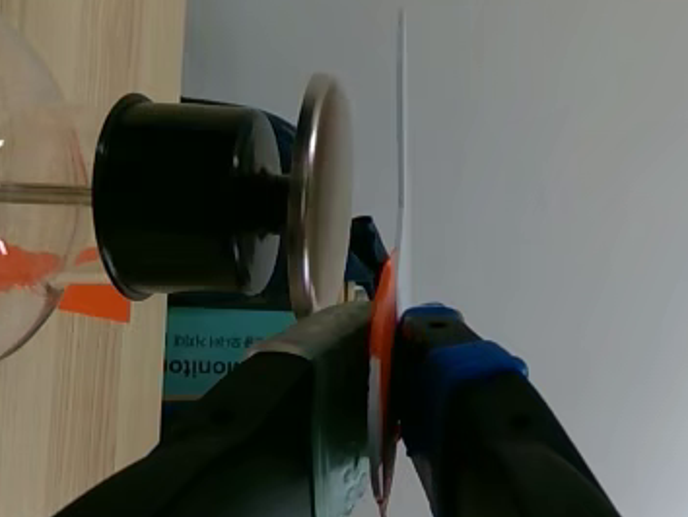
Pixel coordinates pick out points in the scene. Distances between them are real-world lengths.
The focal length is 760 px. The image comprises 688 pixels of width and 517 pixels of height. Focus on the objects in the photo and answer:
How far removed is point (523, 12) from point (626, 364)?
585mm

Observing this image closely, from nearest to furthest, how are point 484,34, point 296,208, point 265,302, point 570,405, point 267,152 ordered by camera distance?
point 296,208 → point 267,152 → point 265,302 → point 484,34 → point 570,405

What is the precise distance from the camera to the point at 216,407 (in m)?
0.092

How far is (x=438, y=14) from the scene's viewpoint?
2.882 feet

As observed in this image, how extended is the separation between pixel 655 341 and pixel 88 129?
3.668 feet

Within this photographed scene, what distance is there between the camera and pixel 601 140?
94.2cm

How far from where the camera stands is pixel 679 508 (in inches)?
53.19

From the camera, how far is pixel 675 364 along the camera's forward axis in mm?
1140

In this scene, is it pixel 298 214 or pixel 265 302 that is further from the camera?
pixel 265 302

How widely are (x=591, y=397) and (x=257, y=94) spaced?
27.83 inches

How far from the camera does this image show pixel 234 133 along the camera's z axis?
0.139m

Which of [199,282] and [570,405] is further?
[570,405]

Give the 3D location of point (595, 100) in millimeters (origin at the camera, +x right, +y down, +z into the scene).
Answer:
(307, -195, 912)

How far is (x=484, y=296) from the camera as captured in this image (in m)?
1.110

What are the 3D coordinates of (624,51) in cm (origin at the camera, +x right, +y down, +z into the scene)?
(33.0, -24.6, 87.4)

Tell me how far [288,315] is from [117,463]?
0.193 meters

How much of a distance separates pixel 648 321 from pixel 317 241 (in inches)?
42.12

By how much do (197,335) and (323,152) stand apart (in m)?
0.472

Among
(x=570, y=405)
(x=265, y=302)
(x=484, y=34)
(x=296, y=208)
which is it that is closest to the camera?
(x=296, y=208)

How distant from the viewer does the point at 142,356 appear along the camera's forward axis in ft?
1.578

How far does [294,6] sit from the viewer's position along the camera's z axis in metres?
0.893

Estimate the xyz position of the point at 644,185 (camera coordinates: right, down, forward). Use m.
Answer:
(0.395, -0.098, 0.968)

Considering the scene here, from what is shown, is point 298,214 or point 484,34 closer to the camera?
point 298,214
